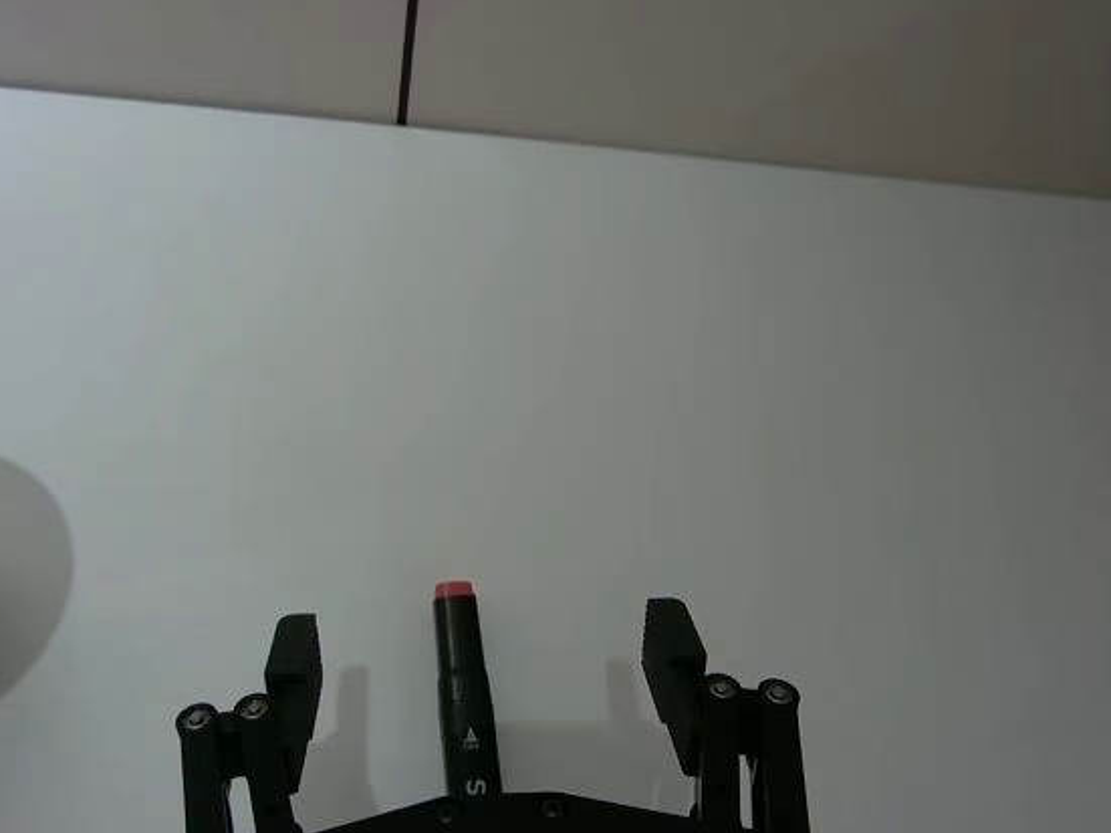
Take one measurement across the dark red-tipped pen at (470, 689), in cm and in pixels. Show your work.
Real span ≈ 1.5 cm
Opposite edges: (439, 693), (489, 687)
Apparent span = √((489 − 439)² + (693 − 687)²) = 50 px
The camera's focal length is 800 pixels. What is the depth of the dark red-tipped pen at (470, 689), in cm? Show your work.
Distance from the camera = focal length × real span ÷ apparent span = 800 × 1.5 ÷ 50 = 24.0 cm
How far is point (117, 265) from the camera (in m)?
0.321
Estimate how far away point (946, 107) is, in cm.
38.8
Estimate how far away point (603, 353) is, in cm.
33.7
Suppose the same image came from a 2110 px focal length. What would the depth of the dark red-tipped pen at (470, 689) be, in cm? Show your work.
Distance from the camera = focal length × real span ÷ apparent span = 2110 × 1.5 ÷ 50 = 63.3 cm
